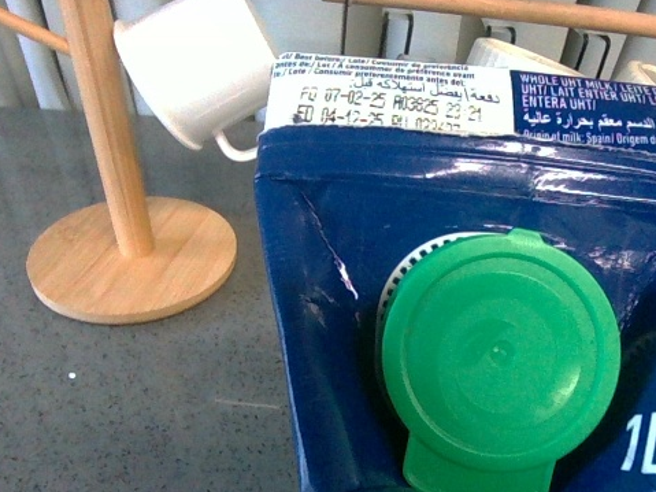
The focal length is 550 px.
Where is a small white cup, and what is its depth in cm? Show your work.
Position in the image: (197, 59)
Endpoints: (150, 105), (273, 53)
Size in pixels = sqrt((273 - 150)^2 + (105 - 53)^2) = 134 px
Real size: about 6.8 cm
Distance from the camera = focal length * real size / size in pixels = 550 * 6.8 / 134 = 27.9 cm
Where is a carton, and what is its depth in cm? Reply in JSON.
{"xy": [488, 155], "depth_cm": 7.6}
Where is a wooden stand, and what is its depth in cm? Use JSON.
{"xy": [102, 129], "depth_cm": 29.7}
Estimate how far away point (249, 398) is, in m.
0.297
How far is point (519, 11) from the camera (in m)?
0.332
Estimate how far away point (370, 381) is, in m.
0.073
